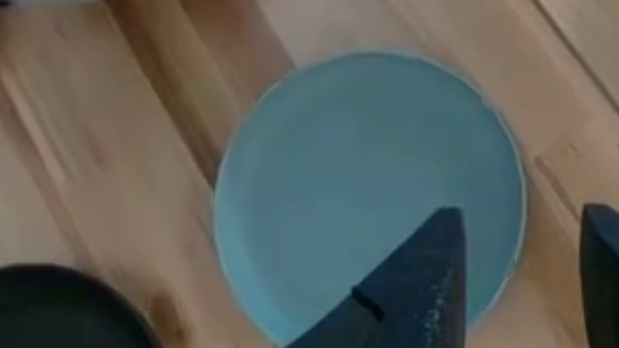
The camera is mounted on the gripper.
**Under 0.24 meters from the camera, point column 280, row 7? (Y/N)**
N.

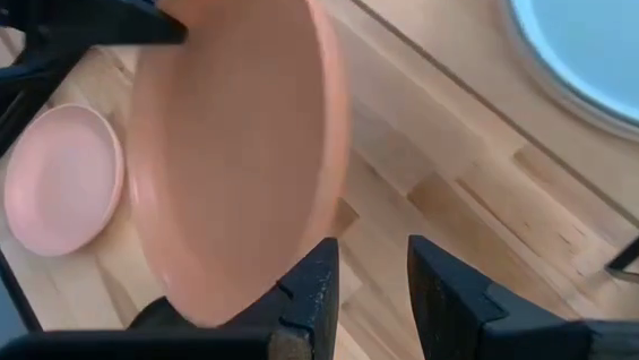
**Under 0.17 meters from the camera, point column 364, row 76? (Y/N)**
N.

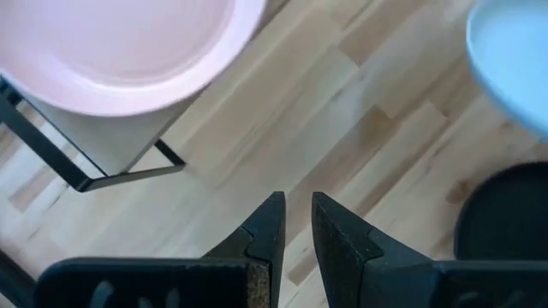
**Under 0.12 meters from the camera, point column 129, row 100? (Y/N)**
N.

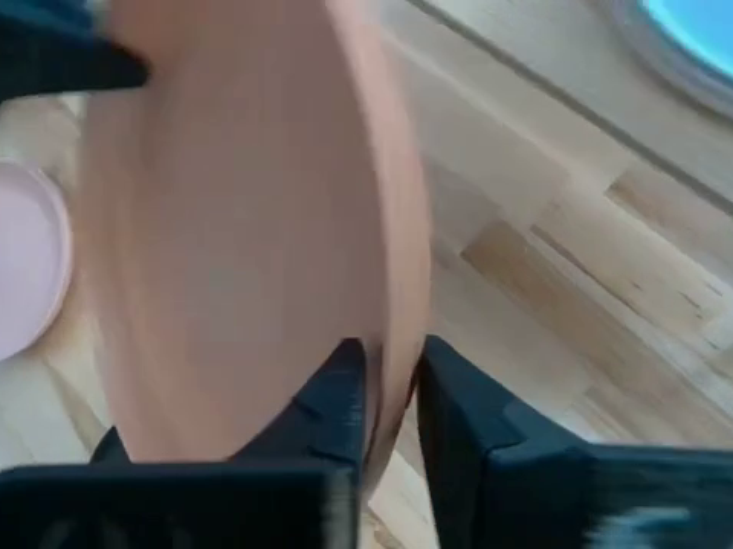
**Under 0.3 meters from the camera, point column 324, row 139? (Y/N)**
Y.

